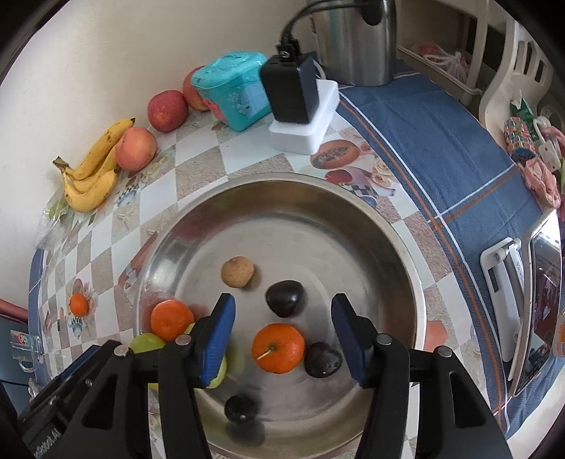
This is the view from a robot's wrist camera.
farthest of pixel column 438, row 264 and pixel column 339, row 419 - Pixel column 438, row 264.
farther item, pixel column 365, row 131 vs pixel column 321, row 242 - Pixel column 365, row 131.
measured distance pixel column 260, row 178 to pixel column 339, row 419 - 201 mm.
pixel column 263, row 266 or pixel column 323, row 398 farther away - Pixel column 263, row 266.
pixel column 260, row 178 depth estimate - 172 mm.
